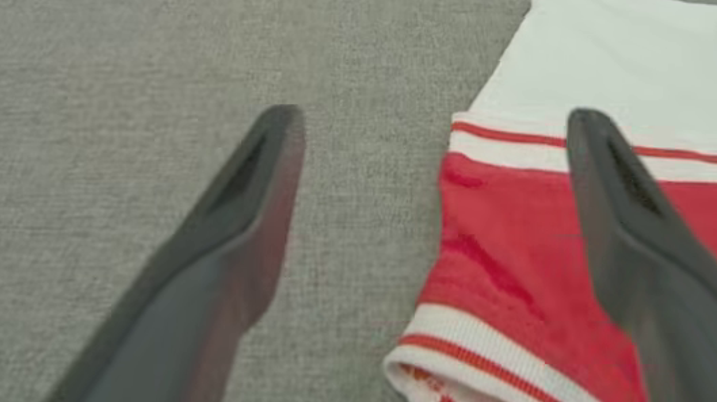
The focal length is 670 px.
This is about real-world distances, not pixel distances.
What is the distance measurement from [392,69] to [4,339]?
0.142 m

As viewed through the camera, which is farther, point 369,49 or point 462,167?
point 369,49

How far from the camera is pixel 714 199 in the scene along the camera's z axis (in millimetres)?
190

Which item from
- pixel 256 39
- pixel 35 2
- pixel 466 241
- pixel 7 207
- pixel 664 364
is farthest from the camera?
pixel 35 2

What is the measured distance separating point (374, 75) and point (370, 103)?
0.015 metres

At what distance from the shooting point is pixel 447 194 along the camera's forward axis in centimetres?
18.7

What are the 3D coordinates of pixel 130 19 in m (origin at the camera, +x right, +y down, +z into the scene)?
(-0.090, -0.073, 0.263)

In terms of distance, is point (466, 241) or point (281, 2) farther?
point (281, 2)

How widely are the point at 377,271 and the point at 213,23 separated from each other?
0.132 m

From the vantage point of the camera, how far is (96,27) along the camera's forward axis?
0.262 metres

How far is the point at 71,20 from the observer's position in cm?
26.5

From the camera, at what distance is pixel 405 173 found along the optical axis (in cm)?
20.7

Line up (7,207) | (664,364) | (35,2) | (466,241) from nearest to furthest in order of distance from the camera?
(664,364) → (466,241) → (7,207) → (35,2)

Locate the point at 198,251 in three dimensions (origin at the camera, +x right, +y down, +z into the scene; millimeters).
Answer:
(-18, 5, 80)

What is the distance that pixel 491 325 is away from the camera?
0.158m

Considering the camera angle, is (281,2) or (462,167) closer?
(462,167)

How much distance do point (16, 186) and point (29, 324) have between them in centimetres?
5.1

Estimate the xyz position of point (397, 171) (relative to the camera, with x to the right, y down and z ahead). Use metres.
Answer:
(0.013, -0.010, 0.208)

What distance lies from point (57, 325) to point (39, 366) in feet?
0.035

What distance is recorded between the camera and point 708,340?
6.8 cm

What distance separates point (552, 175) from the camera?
19.0 centimetres

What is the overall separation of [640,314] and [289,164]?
0.051m

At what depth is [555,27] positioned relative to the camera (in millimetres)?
243
